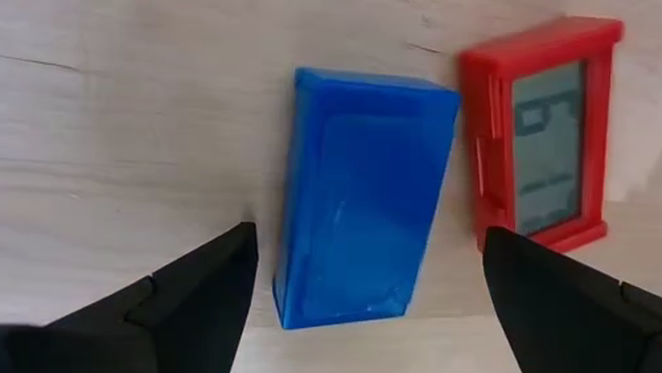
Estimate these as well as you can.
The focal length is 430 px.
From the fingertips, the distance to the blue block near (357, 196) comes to 2 cm.
